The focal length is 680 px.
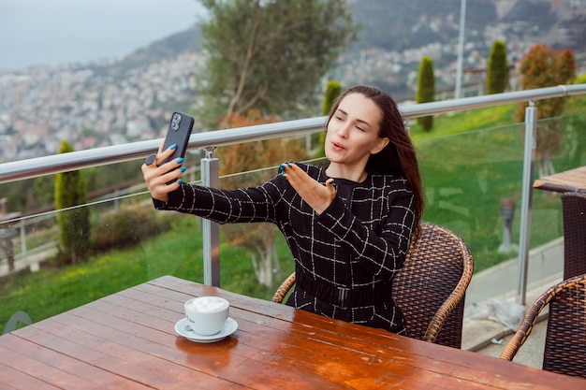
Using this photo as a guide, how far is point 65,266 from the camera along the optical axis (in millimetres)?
2189

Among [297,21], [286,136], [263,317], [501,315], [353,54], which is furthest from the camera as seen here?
[353,54]

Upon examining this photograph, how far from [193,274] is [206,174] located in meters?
0.42

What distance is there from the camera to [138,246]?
2.36 metres

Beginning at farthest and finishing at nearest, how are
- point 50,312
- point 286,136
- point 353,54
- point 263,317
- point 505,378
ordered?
point 353,54 > point 286,136 > point 50,312 > point 263,317 > point 505,378

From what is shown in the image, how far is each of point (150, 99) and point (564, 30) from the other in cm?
1492

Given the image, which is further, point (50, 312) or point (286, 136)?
point (286, 136)

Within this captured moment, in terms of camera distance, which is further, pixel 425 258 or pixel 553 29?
pixel 553 29

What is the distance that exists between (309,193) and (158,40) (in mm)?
27079

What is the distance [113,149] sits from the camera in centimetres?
206

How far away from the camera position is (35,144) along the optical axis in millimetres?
23031

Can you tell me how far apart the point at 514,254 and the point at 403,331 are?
2137mm

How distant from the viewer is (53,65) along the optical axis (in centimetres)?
2517

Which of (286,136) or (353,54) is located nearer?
(286,136)

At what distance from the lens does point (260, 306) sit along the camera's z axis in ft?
5.74

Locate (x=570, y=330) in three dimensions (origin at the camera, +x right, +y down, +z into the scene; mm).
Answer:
(746, 365, 1832)

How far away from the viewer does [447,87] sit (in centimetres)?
2752

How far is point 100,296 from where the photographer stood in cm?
229

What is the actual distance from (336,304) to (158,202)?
0.56m

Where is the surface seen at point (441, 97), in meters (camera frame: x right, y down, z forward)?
(5.52, -3.62, 25.36)

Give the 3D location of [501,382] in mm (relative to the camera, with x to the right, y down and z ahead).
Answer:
(401, 362, 1313)

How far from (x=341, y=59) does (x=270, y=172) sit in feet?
69.7

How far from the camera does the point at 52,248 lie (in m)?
2.15
